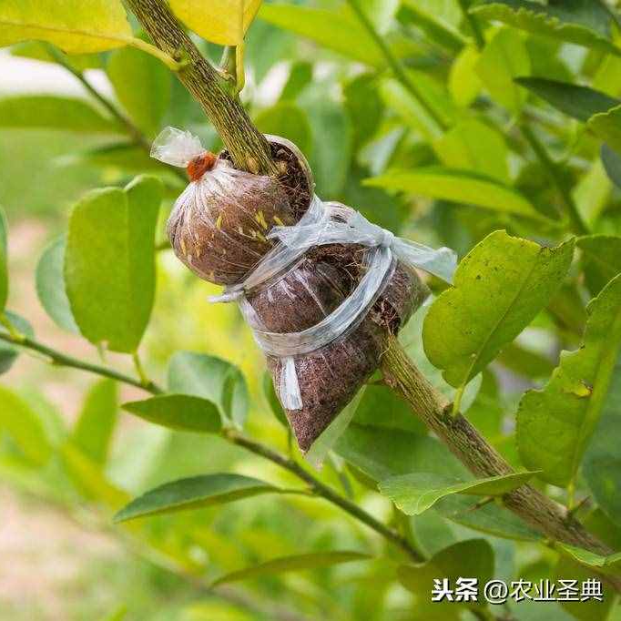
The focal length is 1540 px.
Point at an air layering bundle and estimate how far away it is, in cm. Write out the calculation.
Location: (298, 273)
Endpoints: (172, 127), (376, 365)
Apparent span = √((376 − 172)² + (365 − 127)²) = 313 px
Real span ≈ 10.1 cm
Depth = focal length × real span / apparent span = 1540 × 10.1 / 313 = 49.7 cm
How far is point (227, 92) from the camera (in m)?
0.479
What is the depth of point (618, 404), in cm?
57.2
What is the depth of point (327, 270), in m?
0.502
